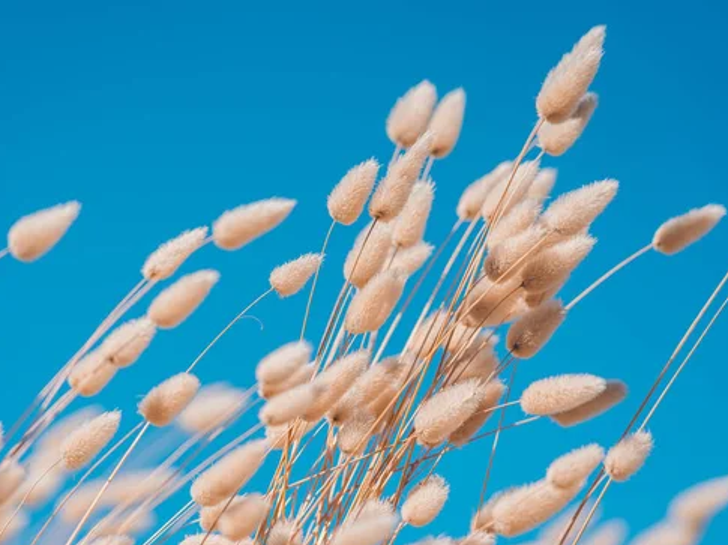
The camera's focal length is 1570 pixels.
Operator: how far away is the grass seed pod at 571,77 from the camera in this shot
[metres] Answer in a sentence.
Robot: The image puts the grass seed pod at 571,77 at a depth of 0.530m.
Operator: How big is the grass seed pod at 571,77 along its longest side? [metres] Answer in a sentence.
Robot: In the real world, the longest dimension of the grass seed pod at 571,77 is about 0.037m.
